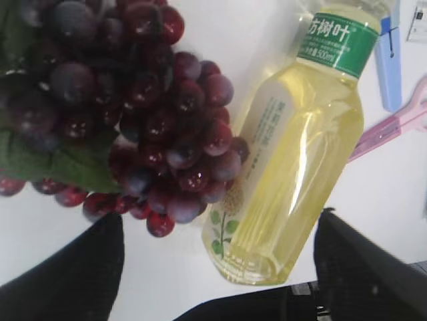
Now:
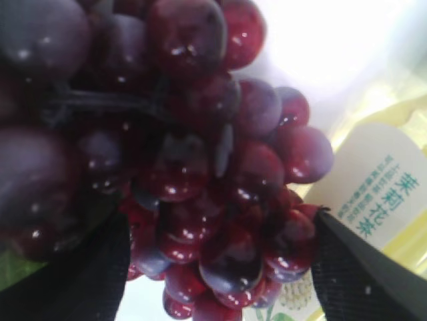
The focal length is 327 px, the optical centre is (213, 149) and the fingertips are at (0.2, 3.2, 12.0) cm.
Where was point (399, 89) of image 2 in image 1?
[281, 65]
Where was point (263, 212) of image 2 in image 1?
[199, 124]
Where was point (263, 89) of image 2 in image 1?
[188, 55]
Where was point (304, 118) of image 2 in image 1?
[215, 72]
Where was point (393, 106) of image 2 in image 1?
[276, 73]
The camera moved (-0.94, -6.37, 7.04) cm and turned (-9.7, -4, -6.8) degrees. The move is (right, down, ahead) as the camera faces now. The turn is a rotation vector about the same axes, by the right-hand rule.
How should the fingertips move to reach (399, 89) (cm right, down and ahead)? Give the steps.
Same point in image 1: (281, 65)
Lens distortion: small
Corrected for the turn = (281, 65) rotated by (9.7, 4, 6.8) degrees = (324, 12)
Parallax in y = 12 - 89 = -77 px
Pixels from centre = 12 - 149 = -137 px
Depth = (focal length * move down - pixels from centre * move ahead) / parallax = (327 * (-6.37) - (-137) * 7.04) / (-77) = (-2082.99 - (-964.48)) / (-77) = -1118.51 / (-77) = 14.5 cm
Right of the camera ≈ 8.1 cm
Down from the camera ≈ -2.6 cm
From the fingertips = (right, down, depth) - fingertips = (8.1, -2.6, 14.5) - (0.2, 3.2, 12.0) = (7.9, -5.8, 2.5) cm
Between the fingers? no
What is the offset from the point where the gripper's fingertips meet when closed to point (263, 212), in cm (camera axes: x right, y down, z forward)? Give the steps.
Same point in image 1: (199, 124)
Lens distortion: small
Corrected for the turn = (199, 124) rotated by (9.7, 4, 6.8) degrees = (228, 67)
Parallax in y = 67 - 212 = -145 px
Pixels from centre = 67 - 149 = -82 px
Depth = (focal length * move down - pixels from centre * move ahead) / parallax = (327 * (-6.37) - (-82) * 7.04) / (-145) = (-2082.99 - (-577.28)) / (-145) = -1505.71 / (-145) = 10.4 cm
Right of the camera = (x - centre x) * depth / focal length = (263 - 213) * 10.4 / 327 = 1.6 cm
Down from the camera = (y - centre y) * depth / focal length = (212 - 149) * 10.4 / 327 = 2.0 cm
From the fingertips = (right, down, depth) - fingertips = (1.6, 2.0, 10.4) - (0.2, 3.2, 12.0) = (1.4, -1.2, -1.6) cm
Between the fingers? maybe
